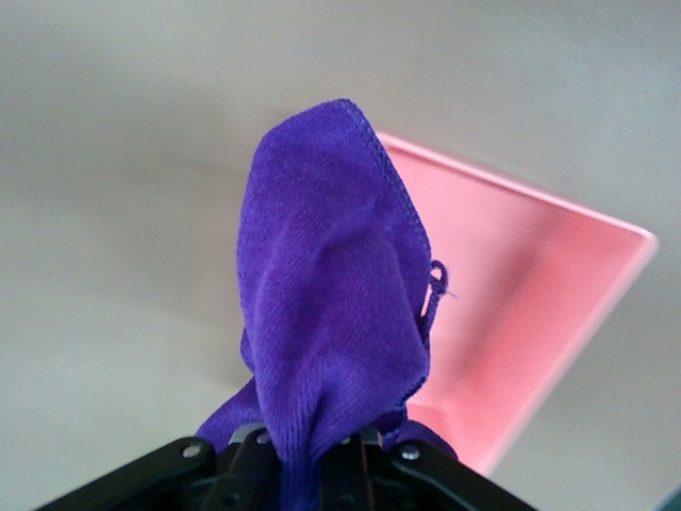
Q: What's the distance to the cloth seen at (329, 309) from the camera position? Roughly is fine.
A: 14 cm
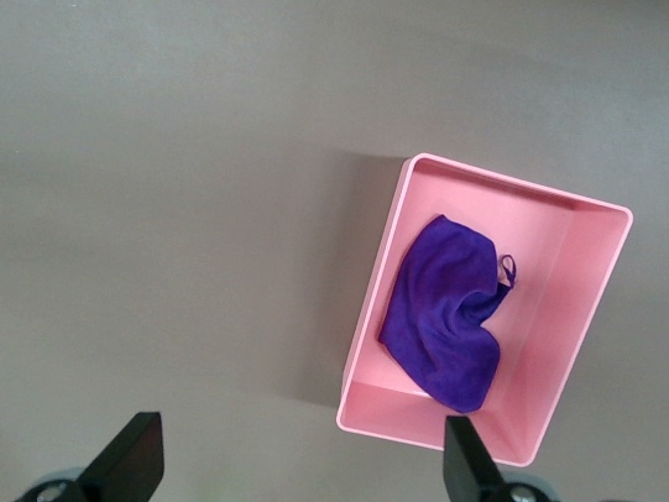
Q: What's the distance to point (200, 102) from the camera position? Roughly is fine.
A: 55 cm
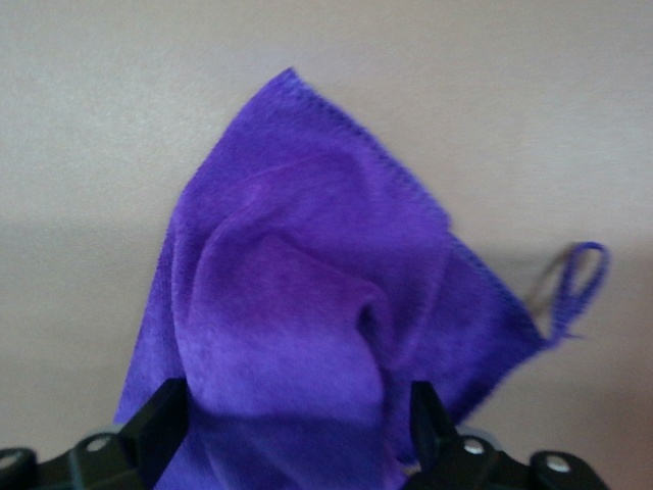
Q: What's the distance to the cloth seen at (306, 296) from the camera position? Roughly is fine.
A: 13 cm
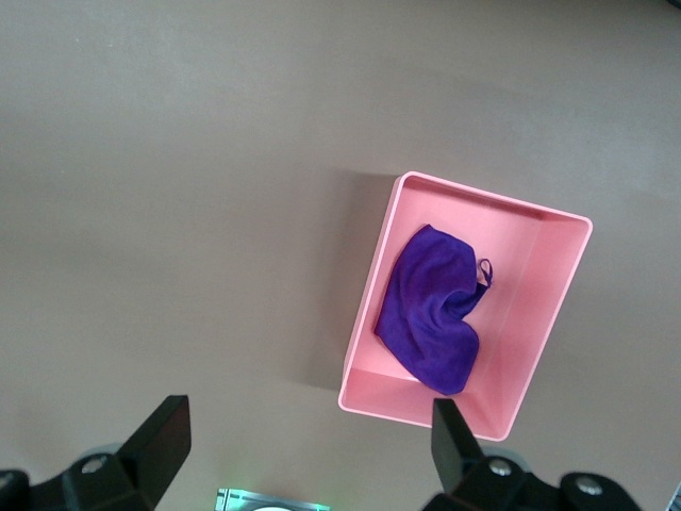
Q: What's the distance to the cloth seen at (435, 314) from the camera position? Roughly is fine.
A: 58 cm
